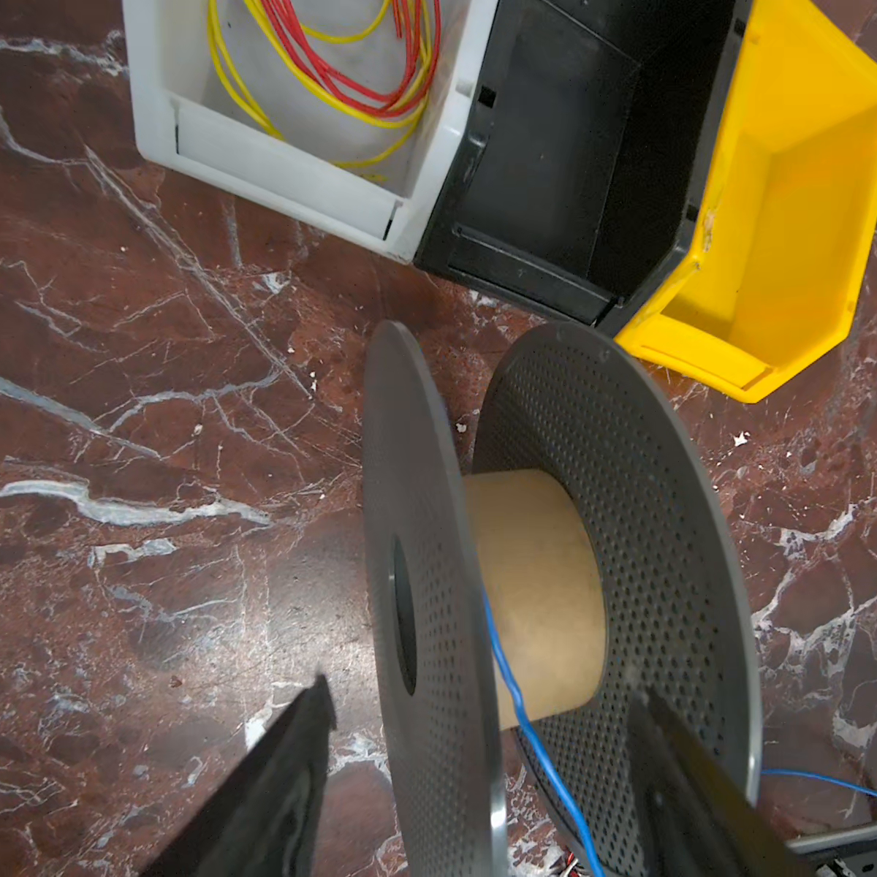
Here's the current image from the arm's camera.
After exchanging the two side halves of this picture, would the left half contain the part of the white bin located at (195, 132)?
no
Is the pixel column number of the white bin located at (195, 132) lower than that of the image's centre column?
yes
